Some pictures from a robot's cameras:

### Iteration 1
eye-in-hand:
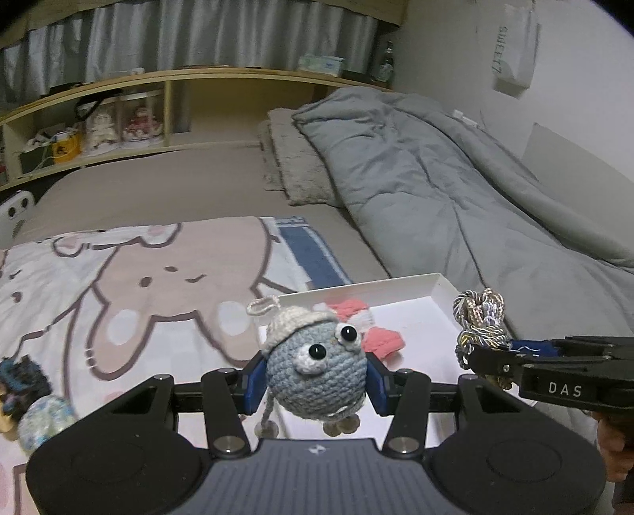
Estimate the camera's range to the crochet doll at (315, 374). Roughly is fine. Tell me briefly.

Close to 11cm.

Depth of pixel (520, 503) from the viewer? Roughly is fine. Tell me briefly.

Estimated at 3cm.

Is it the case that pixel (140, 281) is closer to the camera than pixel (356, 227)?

Yes

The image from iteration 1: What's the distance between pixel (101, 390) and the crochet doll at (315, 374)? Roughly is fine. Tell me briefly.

Somewhere around 32cm.


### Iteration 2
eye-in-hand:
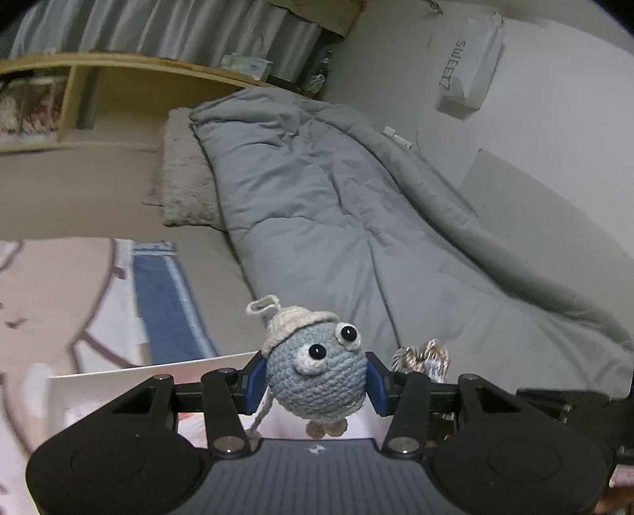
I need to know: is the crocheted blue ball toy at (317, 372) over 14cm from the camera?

No

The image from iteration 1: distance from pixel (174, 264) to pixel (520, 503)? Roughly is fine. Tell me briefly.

My estimate is 52cm.

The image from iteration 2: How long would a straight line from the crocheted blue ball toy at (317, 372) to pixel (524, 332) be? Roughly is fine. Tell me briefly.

It comes to 37cm.


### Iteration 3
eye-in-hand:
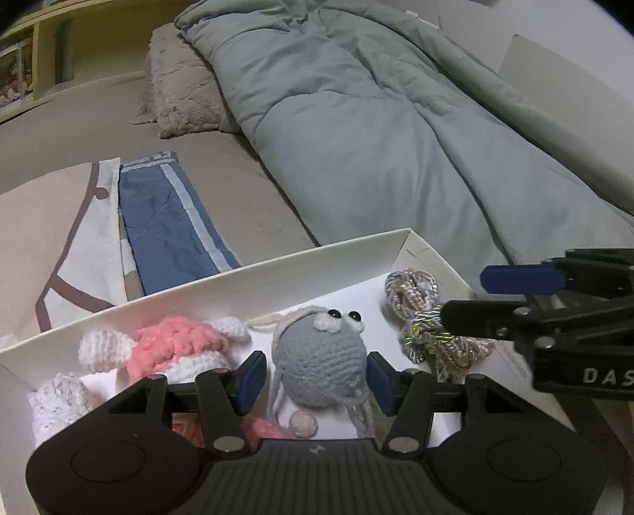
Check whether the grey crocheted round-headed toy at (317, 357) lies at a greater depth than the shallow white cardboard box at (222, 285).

No


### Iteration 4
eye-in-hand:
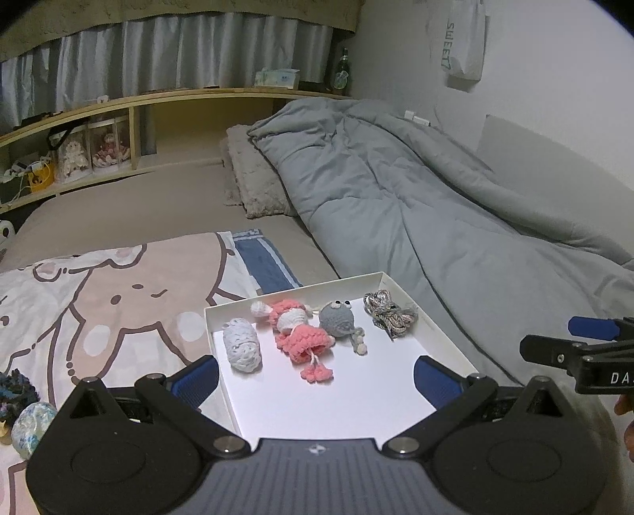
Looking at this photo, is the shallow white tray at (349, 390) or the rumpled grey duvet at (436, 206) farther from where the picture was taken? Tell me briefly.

That's the rumpled grey duvet.

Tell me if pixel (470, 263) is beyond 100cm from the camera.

No

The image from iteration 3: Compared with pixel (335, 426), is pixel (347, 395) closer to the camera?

Yes

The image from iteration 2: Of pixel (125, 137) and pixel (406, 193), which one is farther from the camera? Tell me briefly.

Pixel (125, 137), by depth.

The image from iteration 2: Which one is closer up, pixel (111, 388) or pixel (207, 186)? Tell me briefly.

It looks like pixel (111, 388) is nearer.

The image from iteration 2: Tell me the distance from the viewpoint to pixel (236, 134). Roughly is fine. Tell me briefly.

53cm.

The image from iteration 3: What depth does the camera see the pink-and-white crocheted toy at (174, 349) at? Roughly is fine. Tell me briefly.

Close to 12cm.

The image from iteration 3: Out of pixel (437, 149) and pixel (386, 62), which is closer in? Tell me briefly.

Pixel (437, 149) is closer to the camera.

